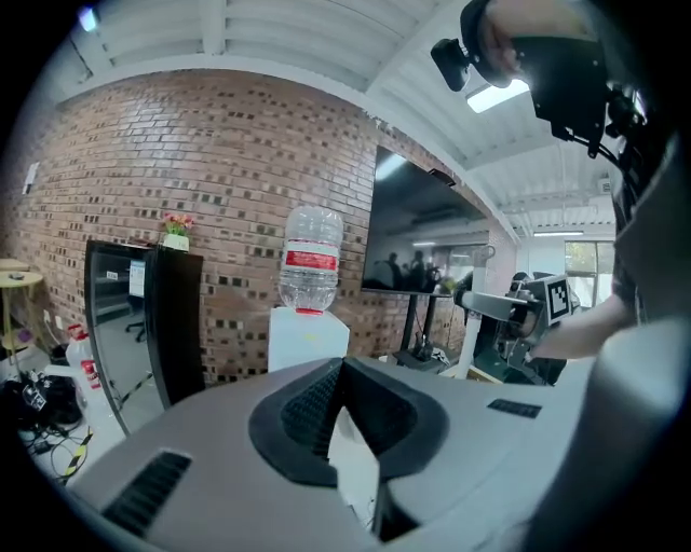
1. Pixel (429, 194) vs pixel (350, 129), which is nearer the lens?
pixel (429, 194)
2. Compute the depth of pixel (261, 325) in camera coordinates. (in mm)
876
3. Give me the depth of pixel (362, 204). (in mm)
1122
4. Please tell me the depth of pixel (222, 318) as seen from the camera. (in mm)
778
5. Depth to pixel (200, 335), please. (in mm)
716
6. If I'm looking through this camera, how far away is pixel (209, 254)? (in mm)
733
